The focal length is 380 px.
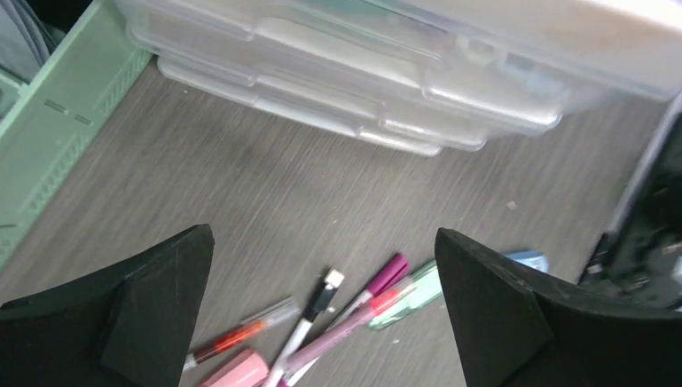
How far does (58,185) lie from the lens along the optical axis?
0.258 metres

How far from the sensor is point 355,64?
0.580ft

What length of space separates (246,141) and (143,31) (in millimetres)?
108

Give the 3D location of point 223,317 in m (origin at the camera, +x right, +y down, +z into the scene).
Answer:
(-0.089, 0.094, 0.288)

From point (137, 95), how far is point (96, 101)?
0.041m

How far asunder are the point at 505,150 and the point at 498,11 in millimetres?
254

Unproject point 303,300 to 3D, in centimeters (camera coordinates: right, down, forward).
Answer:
(-3.0, 8.4, 30.3)

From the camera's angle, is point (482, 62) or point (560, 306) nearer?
point (560, 306)

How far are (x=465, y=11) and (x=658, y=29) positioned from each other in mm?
53

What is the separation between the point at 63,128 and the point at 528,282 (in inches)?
10.02

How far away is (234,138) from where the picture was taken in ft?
0.960

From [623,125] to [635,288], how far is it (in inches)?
6.19

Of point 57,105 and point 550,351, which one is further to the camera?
point 57,105

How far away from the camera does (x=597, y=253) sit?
1.215ft

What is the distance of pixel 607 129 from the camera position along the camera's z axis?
0.379 meters

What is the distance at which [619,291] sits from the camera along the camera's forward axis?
1.189 ft

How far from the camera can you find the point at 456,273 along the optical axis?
0.416 ft

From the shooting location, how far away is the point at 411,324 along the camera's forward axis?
32.5cm

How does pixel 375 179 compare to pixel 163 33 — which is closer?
pixel 163 33

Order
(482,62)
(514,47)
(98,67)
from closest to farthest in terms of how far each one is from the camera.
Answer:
(514,47), (482,62), (98,67)

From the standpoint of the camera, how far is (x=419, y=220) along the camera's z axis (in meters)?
0.328

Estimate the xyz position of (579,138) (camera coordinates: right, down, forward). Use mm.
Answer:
(228, -52, 370)

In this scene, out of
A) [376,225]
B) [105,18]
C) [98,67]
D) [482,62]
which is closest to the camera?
[482,62]
